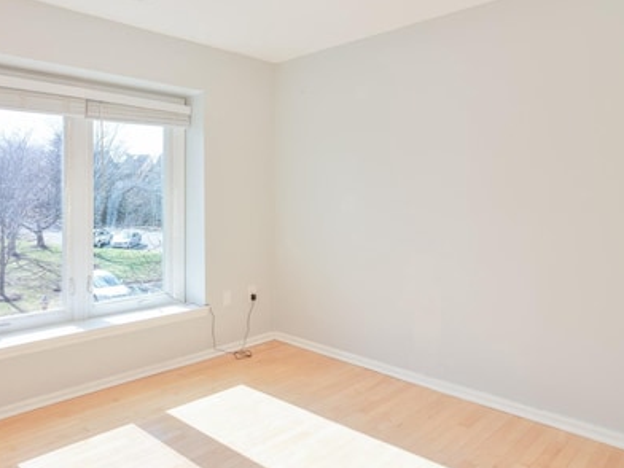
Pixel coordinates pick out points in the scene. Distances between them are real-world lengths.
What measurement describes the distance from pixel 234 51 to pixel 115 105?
1.08 metres

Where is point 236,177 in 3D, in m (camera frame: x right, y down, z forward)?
(-0.61, -0.45, 3.70)

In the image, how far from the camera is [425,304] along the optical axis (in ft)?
10.7

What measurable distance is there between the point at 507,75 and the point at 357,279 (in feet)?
5.36

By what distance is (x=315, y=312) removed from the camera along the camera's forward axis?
3847 mm

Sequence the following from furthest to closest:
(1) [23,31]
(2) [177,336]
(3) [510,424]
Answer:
(2) [177,336], (3) [510,424], (1) [23,31]

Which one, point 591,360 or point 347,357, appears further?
point 347,357

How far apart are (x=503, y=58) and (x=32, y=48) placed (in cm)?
269

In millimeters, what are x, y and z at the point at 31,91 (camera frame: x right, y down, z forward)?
(-1659, -840, 2528)

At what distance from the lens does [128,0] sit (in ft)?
8.18

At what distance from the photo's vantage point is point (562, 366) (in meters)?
2.80

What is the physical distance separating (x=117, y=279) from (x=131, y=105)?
1.24 meters

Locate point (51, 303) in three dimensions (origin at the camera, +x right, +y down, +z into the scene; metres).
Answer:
(-1.68, 0.45, 2.88)

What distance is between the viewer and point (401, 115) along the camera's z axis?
3.27 m

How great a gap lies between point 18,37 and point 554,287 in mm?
3220

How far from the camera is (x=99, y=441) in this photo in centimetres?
226

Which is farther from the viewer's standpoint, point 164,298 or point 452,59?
point 164,298

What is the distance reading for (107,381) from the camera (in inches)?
115

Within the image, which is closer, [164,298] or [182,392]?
[182,392]

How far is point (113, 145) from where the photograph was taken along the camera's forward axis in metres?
3.13

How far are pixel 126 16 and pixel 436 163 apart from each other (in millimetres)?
2166

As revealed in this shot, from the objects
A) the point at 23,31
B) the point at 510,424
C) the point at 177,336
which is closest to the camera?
the point at 23,31

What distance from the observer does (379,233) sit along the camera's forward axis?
3.44 meters
